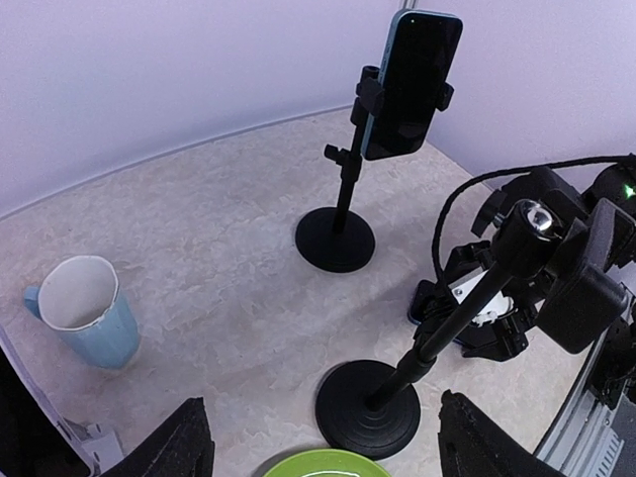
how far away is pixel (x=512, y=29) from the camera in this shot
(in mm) Pixel (x=512, y=29) sits about 558 millimetres away.
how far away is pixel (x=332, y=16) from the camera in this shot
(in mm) Pixel (x=332, y=16) sits about 630 millimetres away.
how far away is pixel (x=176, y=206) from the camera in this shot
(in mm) Pixel (x=176, y=206) sits about 506 millimetres away.
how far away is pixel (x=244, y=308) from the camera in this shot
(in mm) Pixel (x=244, y=308) sits about 411 millimetres away.
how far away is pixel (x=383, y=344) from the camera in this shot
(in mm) Pixel (x=383, y=344) sits about 407 millimetres away.
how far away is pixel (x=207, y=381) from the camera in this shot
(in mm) Pixel (x=207, y=381) sits about 343 millimetres away.
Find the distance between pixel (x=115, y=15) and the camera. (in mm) Somewhere near 393 millimetres.
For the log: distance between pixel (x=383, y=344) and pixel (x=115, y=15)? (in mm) My estimate is 585 millimetres.
